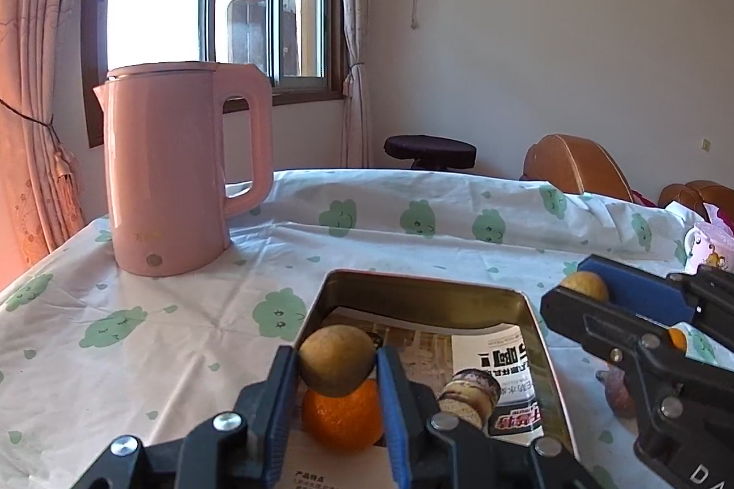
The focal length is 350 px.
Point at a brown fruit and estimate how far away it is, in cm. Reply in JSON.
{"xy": [338, 355], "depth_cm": 11.3}
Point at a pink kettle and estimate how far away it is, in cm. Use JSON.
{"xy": [168, 205], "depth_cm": 30.7}
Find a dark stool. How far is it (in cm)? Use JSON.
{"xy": [429, 153], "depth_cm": 191.4}
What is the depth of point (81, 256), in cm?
31.7
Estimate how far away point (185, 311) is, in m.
0.276
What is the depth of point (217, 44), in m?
1.231
